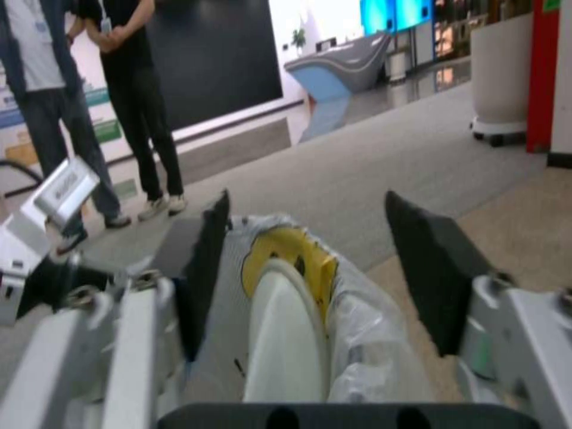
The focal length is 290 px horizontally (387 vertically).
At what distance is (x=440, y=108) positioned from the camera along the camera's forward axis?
105.52 inches

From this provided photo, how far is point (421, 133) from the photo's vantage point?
2113 millimetres

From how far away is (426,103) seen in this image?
3111 mm

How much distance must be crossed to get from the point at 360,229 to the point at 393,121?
6.228ft

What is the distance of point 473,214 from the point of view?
3.289ft

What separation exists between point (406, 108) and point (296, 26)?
2.624 meters

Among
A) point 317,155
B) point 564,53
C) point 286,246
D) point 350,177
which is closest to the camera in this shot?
point 286,246

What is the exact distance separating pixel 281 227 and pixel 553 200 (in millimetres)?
1147

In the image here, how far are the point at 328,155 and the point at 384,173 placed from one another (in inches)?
28.63

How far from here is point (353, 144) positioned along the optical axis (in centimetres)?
241.1

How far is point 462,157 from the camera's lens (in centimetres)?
148.9

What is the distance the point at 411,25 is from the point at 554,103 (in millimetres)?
4661

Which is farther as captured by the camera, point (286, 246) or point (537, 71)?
point (537, 71)

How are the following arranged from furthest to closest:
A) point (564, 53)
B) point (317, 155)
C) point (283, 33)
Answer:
point (283, 33) → point (317, 155) → point (564, 53)

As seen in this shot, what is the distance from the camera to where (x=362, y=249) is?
1.016 meters

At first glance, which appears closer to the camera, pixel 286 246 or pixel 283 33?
pixel 286 246

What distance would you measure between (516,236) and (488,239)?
71 millimetres

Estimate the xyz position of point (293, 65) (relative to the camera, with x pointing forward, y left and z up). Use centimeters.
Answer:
(490.7, -11.6, 194.6)

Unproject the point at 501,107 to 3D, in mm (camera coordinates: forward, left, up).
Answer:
(1451, -1110, 417)

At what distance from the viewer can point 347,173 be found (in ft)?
5.890

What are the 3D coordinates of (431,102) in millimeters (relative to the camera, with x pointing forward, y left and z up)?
(3027, -1546, 904)

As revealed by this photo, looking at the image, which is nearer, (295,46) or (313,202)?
(313,202)

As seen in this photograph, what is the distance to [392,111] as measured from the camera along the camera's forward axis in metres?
3.260
